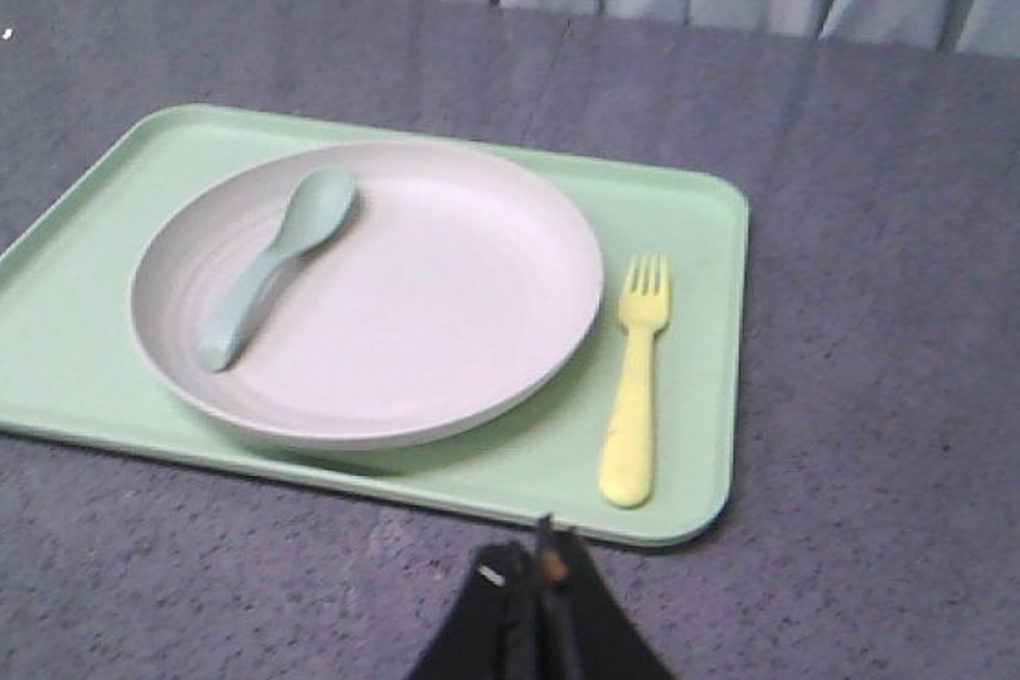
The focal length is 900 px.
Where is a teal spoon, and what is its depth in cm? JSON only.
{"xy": [322, 201], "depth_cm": 49.8}
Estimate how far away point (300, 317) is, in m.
0.452
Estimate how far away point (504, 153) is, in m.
0.562
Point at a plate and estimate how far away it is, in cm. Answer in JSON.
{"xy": [456, 291], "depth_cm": 47.1}
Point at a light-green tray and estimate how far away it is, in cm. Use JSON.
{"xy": [35, 357], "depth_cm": 43.2}
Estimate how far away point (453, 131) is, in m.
0.600
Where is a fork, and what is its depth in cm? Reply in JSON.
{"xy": [644, 306], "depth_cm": 46.0}
